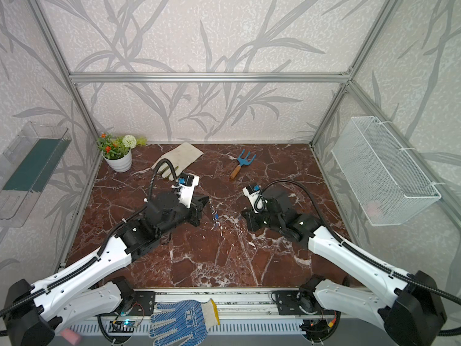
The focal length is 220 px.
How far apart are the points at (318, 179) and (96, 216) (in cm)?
103.9
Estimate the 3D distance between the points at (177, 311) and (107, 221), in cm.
45.0
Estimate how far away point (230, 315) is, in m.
0.737
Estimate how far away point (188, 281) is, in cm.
80.0
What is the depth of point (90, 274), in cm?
45.3
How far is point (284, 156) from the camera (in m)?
1.196
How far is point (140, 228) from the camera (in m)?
0.546
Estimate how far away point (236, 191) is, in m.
1.044
